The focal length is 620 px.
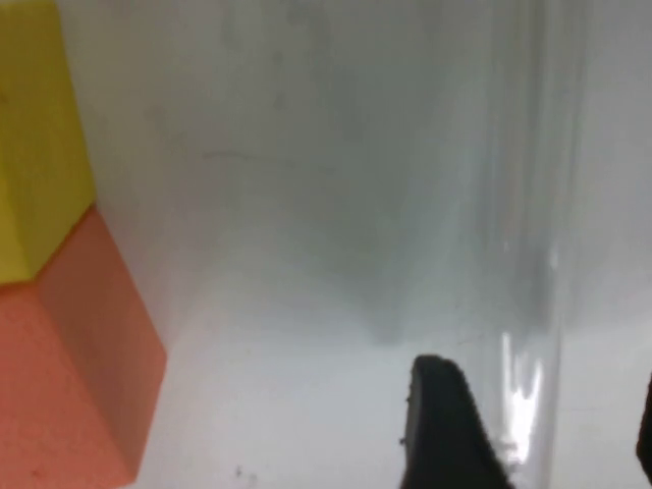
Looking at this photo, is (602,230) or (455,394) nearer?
(455,394)

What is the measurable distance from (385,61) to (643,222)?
5.8 centimetres

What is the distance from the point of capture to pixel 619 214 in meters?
0.119

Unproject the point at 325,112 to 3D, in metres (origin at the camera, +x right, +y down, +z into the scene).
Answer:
(0.001, -0.026, 0.114)

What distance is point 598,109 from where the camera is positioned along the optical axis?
0.369ft

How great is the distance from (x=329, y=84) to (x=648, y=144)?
60mm

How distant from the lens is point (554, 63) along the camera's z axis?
0.111 m

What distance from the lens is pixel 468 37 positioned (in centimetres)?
11.1

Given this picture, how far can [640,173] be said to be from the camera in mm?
116

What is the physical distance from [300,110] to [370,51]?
16mm

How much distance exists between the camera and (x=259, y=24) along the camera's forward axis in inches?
4.27

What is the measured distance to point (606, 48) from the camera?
0.109 meters

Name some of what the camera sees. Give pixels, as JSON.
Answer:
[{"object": "clear test tube", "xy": [529, 284]}, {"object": "orange block", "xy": [71, 368]}]

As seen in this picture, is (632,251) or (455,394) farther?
(632,251)

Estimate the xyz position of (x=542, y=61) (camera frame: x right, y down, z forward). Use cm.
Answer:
(4.0, -3.4, 11.1)

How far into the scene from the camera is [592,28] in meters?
0.108
